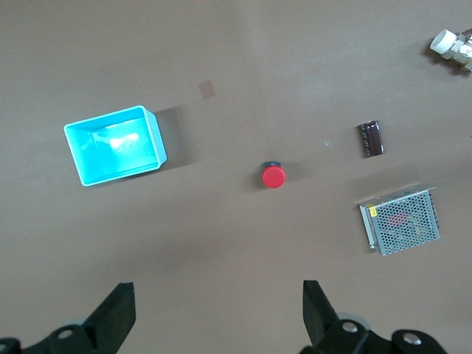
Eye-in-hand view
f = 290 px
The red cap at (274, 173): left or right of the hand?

right

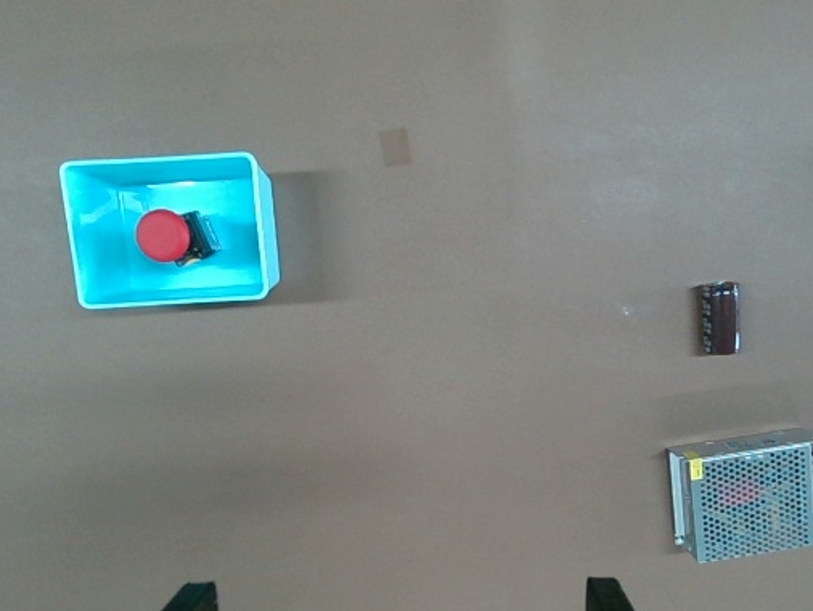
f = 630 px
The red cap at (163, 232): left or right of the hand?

left

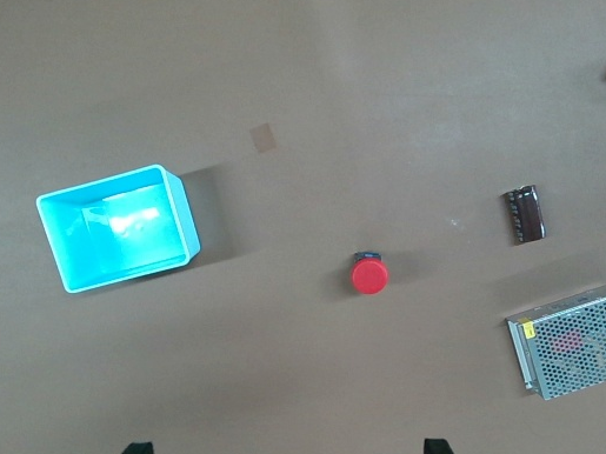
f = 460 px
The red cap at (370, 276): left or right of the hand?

right

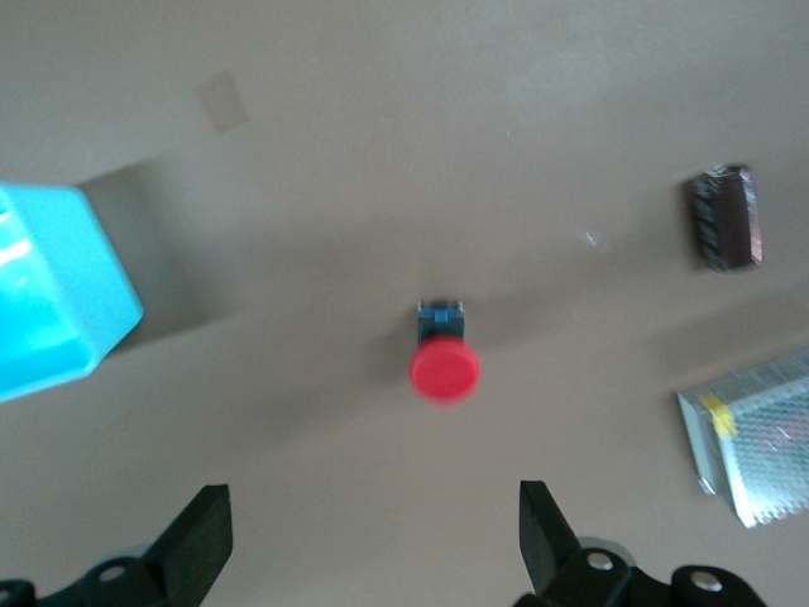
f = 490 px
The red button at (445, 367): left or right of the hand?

right

